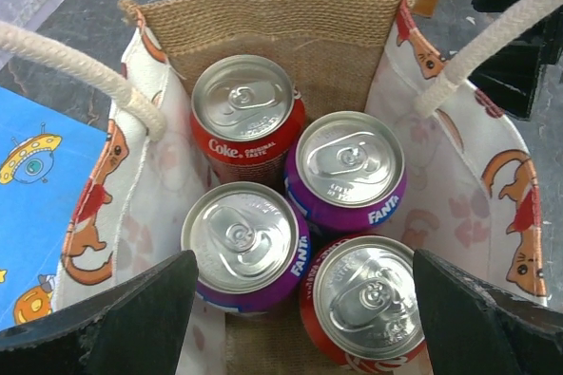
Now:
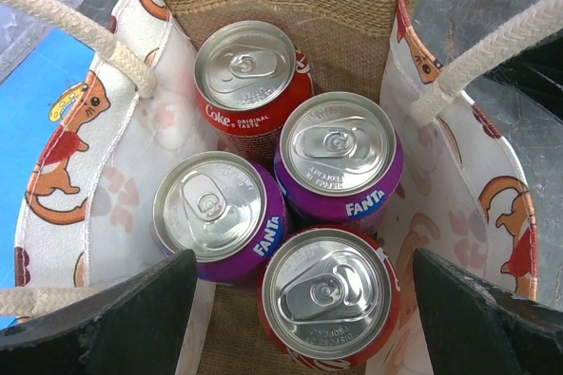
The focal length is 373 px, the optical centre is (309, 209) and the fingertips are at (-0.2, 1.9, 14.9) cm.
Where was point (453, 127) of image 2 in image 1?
[453, 116]
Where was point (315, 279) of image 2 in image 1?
[363, 285]
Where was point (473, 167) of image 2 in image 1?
[475, 149]
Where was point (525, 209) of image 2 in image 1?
[527, 174]
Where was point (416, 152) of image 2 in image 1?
[408, 151]
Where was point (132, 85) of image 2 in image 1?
[145, 130]
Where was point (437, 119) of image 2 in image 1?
[437, 111]
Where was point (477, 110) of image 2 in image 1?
[480, 94]
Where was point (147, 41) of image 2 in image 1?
[152, 84]
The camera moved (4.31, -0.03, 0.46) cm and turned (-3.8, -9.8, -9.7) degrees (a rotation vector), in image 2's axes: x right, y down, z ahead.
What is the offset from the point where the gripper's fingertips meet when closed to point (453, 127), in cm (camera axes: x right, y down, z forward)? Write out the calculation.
Match in image 1: (453, 116)
Lens distortion: small
Corrected for the turn = (453, 116) rotated by (3.8, 9.8, 9.7) degrees = (554, 114)
Parallax in x = 554 − 453 = 101 px
Pixels from centre = 554 − 309 = 245 px
Depth = (focal length × move right − pixels from centre × move ahead) / parallax = (373 × 4.31 − 245 × 0.46) / 101 = (1607.63 − 112.7) / 101 = 1494.93 / 101 = 14.8 cm
Right of the camera = (x − centre x) × depth / focal length = (453 − 309) × 14.8 / 373 = 5.7 cm
Down from the camera = (y − centre y) × depth / focal length = (127 − 209) × 14.8 / 373 = -3.3 cm
From the fingertips = (right, down, depth) − fingertips = (5.7, -3.3, 14.8) − (-0.2, 1.9, 14.9) = (5.9, -5.2, -0.1) cm
Between the fingers? no
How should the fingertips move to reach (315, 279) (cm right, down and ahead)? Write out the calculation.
Match in image 1: (363, 285)
Lens distortion: small
Corrected for the turn = (363, 285) rotated by (3.8, 9.8, 9.7) degrees = (417, 276)
Parallax in x = 417 − 315 = 102 px
Pixels from centre = 417 − 309 = 108 px
Depth = (focal length × move right − pixels from centre × move ahead) / parallax = (373 × 4.31 − 108 × 0.46) / 102 = (1607.63 − 49.68) / 102 = 1557.95 / 102 = 15.3 cm
Right of the camera = (x − centre x) × depth / focal length = (315 − 309) × 15.3 / 373 = 0.2 cm
Down from the camera = (y − centre y) × depth / focal length = (279 − 209) × 15.3 / 373 = 2.9 cm
From the fingertips = (right, down, depth) − fingertips = (0.2, 2.9, 15.3) − (-0.2, 1.9, 14.9) = (0.4, 1.0, 0.4) cm
Between the fingers? yes
